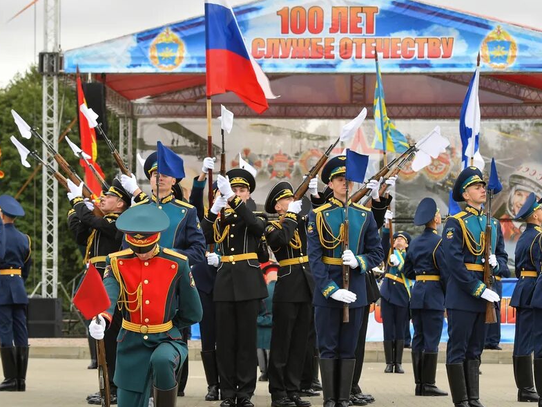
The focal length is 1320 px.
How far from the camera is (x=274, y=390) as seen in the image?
12499 millimetres

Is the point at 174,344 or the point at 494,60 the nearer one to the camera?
the point at 174,344

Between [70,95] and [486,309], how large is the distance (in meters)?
48.8

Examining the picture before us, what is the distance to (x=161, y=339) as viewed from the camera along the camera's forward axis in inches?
333

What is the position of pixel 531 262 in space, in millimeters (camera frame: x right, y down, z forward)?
(2489, 566, 12647)

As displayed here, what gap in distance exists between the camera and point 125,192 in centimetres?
1201

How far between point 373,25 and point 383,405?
45.8 feet

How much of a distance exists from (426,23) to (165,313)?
1796 cm

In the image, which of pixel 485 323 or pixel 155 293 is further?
pixel 485 323

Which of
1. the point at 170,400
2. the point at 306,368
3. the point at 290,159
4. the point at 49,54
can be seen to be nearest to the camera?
the point at 170,400

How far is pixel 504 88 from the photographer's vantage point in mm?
29429

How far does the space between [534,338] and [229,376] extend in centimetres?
282

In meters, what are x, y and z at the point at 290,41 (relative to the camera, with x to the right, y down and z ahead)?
(0.37, -3.13, 25.53)

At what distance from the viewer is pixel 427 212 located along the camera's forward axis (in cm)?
1433

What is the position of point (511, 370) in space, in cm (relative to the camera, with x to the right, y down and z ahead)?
(351, 242, 1929)

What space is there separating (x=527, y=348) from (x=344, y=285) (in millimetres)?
2401

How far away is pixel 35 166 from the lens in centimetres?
4857

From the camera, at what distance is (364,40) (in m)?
25.6

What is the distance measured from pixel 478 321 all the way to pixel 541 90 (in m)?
18.5

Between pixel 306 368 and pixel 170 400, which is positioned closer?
pixel 170 400

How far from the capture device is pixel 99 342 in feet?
26.8

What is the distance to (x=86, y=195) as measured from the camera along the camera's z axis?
523 inches

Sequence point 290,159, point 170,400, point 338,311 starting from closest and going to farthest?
point 170,400, point 338,311, point 290,159
